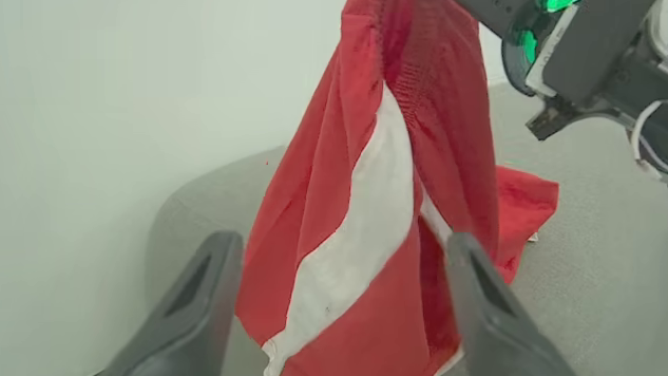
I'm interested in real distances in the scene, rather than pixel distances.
the spot at pixel [661, 251] → the spot at pixel [132, 194] length:
0.71 meters
extra depth of the spot at pixel [588, 249] over the spot at pixel [585, 359]:
0.13 meters
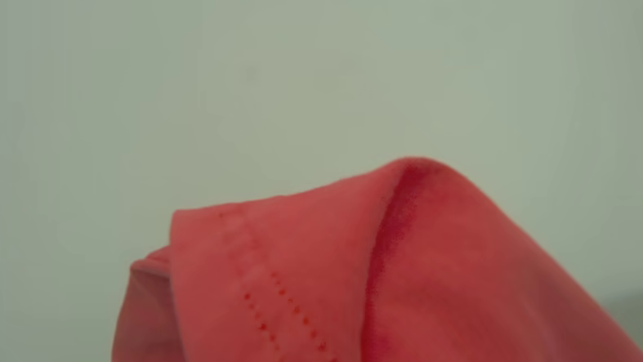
the spot at pixel [15, 9] → the spot at pixel [116, 20] length:
0.09 meters
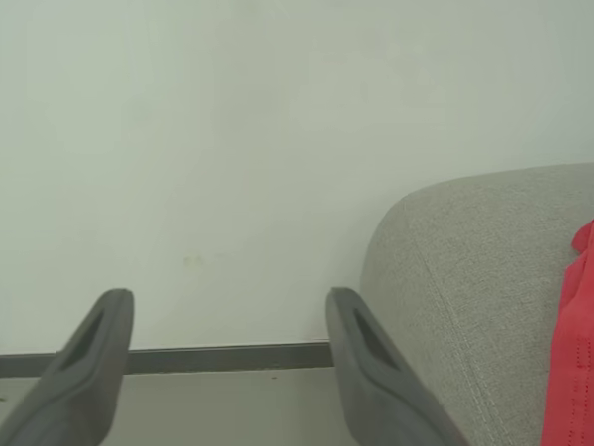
the spot at pixel [462, 82] → the spot at pixel [524, 107] length:
0.08 meters
